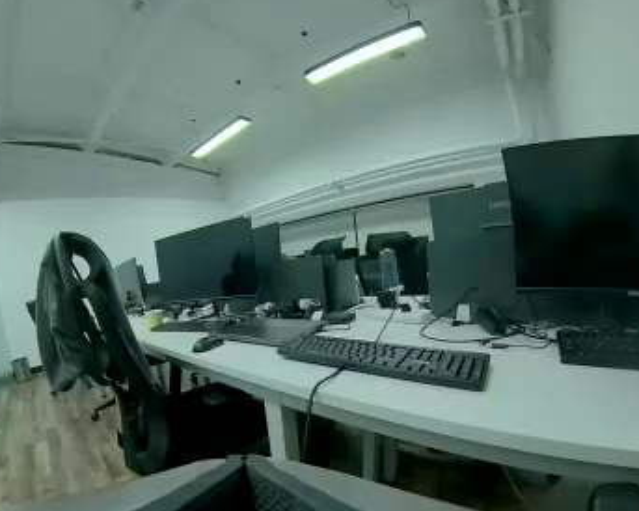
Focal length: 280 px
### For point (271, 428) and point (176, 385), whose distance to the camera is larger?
point (176, 385)

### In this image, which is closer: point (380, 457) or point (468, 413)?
point (468, 413)

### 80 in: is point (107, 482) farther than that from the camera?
No

